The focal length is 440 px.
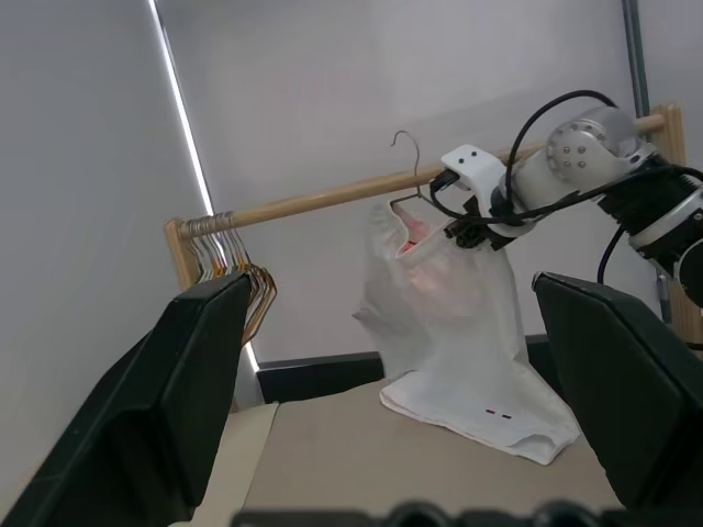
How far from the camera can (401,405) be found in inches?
23.81

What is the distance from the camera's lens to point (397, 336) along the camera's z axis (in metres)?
0.655

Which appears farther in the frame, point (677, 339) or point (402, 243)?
point (402, 243)

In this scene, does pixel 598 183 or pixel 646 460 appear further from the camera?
pixel 598 183

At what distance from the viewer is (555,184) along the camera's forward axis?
0.373 meters

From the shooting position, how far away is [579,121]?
346 millimetres

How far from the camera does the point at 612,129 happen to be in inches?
13.35

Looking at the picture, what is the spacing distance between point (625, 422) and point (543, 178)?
0.345 meters

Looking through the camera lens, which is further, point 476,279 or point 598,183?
point 476,279

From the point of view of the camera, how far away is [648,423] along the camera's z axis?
0.220 ft

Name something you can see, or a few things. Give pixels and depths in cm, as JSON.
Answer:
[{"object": "wooden rail", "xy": [317, 200], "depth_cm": 67.3}]

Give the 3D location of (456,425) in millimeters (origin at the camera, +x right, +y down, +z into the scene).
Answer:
(129, 197, 530)

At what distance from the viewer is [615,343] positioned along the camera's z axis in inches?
2.95

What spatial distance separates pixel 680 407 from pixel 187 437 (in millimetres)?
74

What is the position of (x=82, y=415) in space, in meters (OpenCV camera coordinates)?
(-0.039, 0.022, 0.063)

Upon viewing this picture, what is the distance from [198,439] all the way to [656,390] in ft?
0.240

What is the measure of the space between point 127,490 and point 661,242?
0.399m

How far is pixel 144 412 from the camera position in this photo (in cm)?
6.2
